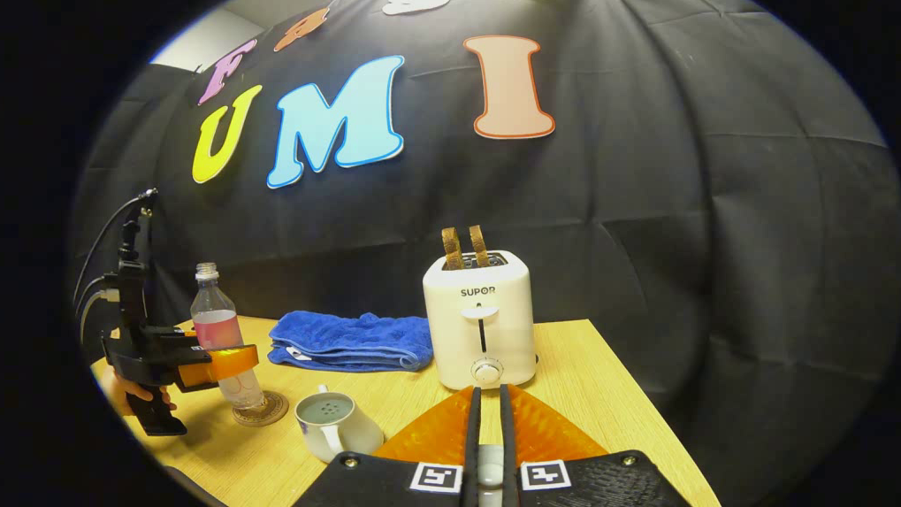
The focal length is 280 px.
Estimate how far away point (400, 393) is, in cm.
31.9
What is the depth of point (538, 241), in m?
0.52
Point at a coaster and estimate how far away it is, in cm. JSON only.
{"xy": [278, 402], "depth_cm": 25.6}
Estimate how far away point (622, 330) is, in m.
0.50
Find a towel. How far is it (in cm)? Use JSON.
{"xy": [322, 341], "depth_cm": 41.1}
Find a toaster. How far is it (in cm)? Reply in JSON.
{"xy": [479, 295], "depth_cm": 29.4}
